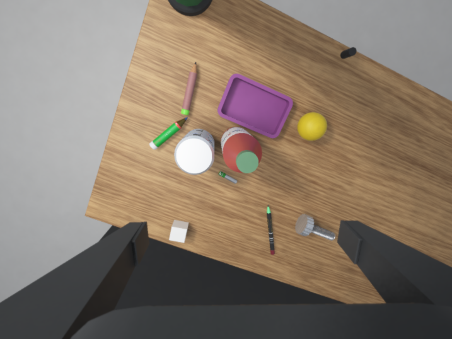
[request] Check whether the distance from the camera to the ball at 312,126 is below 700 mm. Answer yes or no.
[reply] Yes
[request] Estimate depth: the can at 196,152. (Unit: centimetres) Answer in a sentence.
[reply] The z-distance from the camera to the can at 196,152 is 38.2 cm.
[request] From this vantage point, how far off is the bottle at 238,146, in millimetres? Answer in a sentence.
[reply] From where the picture was taken, the bottle at 238,146 is about 344 mm away.
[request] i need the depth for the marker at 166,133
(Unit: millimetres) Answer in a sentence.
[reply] From the viewpoint of this photo, the marker at 166,133 is 474 mm away.
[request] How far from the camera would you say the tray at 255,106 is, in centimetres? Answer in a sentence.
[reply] The tray at 255,106 has a depth from the camera of 48.2 cm.
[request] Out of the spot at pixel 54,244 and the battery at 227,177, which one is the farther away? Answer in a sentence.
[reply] Between the spot at pixel 54,244 and the battery at 227,177, the one lying at greater depth is the spot at pixel 54,244.
